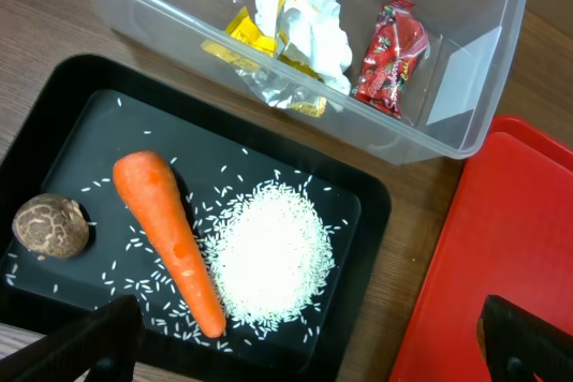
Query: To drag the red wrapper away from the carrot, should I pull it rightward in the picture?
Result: yes
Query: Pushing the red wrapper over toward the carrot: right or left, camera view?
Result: left
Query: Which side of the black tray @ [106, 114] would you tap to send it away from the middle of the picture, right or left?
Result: right
